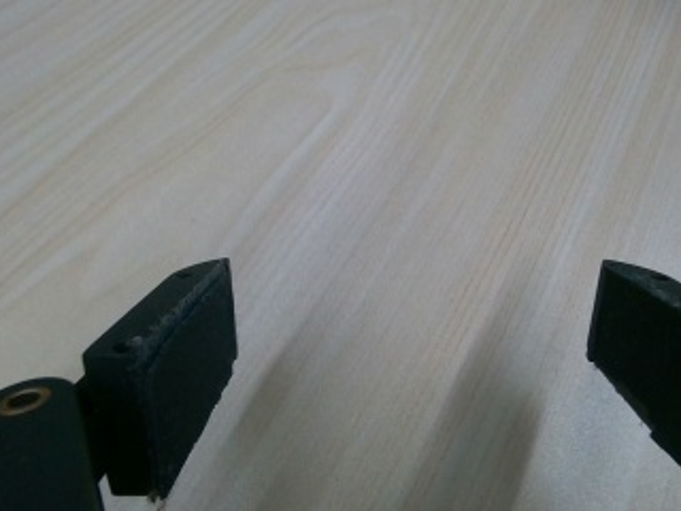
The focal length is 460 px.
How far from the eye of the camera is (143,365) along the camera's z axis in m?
0.064

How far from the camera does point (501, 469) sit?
4.17 inches

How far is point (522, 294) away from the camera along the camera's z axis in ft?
0.414

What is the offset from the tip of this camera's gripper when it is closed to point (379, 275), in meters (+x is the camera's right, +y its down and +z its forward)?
(-0.007, -0.001, 0.018)

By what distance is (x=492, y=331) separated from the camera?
0.121 metres

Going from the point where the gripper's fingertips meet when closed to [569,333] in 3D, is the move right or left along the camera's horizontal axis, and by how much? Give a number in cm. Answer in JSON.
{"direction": "right", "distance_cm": 4.4}

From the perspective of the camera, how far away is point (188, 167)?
5.85 inches

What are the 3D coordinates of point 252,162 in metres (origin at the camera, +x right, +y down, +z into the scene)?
(-0.028, -0.030, 0.149)

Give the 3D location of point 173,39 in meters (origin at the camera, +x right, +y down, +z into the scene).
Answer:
(-0.063, -0.082, 0.177)

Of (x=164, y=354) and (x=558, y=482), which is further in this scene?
(x=558, y=482)

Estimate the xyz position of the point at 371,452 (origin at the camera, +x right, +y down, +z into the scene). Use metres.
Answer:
(0.007, 0.047, 0.109)

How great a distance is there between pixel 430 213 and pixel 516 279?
1.25 inches

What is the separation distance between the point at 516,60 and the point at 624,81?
4.1cm

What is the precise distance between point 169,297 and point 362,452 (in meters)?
0.061

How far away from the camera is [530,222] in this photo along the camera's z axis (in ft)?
0.449

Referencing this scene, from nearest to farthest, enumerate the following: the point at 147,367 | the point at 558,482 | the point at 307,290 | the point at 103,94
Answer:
the point at 147,367
the point at 558,482
the point at 307,290
the point at 103,94

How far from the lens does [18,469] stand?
51mm

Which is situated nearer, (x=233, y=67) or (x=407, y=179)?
(x=407, y=179)

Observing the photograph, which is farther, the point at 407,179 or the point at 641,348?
the point at 407,179

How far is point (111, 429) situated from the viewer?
2.58 inches

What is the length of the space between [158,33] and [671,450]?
0.660 feet

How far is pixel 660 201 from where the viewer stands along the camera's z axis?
5.51 inches

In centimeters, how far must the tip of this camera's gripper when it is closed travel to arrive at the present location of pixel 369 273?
2.1

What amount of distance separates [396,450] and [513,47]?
0.500ft

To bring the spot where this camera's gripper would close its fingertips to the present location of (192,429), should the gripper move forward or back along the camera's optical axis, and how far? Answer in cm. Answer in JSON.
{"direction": "back", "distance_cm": 3.5}

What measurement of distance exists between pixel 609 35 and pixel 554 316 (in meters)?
0.129

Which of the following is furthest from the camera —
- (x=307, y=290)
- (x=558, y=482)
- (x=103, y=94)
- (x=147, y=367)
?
(x=103, y=94)
